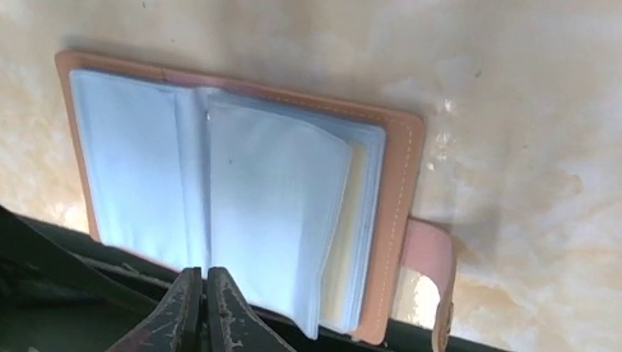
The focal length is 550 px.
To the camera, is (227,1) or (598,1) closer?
(598,1)

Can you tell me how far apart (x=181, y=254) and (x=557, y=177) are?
15.9 centimetres

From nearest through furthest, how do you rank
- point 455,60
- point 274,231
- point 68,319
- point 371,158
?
point 68,319 → point 455,60 → point 371,158 → point 274,231

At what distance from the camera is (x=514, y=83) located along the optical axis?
172 mm

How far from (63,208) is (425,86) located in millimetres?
210

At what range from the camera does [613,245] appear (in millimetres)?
184

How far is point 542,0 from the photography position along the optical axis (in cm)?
15.9

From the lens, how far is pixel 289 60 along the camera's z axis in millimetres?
195

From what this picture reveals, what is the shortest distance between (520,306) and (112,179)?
17.6cm

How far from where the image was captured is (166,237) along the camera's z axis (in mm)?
254

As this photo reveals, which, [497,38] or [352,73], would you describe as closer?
[497,38]

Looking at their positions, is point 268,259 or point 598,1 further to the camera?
point 268,259

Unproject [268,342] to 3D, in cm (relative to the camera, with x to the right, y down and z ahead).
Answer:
(-0.7, 2.8, 9.1)

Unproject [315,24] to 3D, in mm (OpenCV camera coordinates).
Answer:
(1, -49, 185)

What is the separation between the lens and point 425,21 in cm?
17.2

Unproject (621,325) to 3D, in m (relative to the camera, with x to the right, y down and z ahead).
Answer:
(0.100, 0.049, 0.195)

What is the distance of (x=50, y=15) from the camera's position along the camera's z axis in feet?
0.747

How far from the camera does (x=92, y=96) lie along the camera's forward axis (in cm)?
23.0

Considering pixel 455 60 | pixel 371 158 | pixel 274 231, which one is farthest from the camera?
pixel 274 231

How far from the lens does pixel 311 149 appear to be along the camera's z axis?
7.86 inches

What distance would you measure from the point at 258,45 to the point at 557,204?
110mm

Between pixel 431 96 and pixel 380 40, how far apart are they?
0.078ft

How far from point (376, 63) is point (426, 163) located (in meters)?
0.038
